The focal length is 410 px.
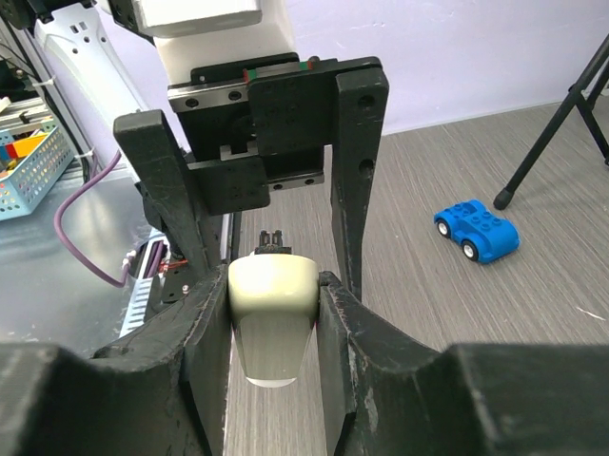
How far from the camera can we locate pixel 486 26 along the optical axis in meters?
0.718

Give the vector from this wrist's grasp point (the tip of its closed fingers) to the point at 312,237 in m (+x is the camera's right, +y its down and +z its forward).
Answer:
(0.021, -0.003, 0.431)

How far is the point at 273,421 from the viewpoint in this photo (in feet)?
1.277

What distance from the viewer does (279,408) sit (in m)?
0.398

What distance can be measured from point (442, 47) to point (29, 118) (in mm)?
1169

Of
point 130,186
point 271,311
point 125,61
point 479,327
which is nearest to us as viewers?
point 271,311

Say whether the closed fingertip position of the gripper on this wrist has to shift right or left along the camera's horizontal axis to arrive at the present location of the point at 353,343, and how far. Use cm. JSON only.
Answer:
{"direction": "right", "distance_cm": 2.0}

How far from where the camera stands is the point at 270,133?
0.664 ft

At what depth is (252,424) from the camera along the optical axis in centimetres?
39.0

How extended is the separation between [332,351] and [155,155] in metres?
0.125

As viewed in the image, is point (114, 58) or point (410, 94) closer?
point (114, 58)

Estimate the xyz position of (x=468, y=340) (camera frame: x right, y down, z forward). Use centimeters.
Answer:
(16.5, 11.4, 42.3)

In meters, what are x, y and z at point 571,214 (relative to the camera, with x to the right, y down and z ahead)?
(0.338, -0.017, 0.536)

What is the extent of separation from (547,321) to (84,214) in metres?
0.723

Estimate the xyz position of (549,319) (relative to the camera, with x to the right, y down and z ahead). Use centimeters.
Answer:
(24.8, 9.3, 42.7)

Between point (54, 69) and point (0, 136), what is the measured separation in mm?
372

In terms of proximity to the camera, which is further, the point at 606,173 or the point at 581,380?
the point at 606,173

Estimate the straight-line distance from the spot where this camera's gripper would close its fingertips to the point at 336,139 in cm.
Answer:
7.9

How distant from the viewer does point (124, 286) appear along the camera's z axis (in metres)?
0.556

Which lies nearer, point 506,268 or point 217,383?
point 217,383

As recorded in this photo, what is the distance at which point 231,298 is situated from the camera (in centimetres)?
12.4

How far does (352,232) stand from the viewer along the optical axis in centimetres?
21.0

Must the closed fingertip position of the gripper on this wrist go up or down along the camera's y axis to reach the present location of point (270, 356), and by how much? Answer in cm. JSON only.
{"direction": "down", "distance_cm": 2.6}

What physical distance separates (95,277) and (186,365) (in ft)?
1.936

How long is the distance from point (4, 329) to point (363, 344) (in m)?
0.634

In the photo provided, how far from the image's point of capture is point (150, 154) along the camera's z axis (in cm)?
17.8

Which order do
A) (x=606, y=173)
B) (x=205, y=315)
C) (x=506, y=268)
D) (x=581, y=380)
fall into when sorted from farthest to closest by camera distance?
1. (x=606, y=173)
2. (x=506, y=268)
3. (x=205, y=315)
4. (x=581, y=380)
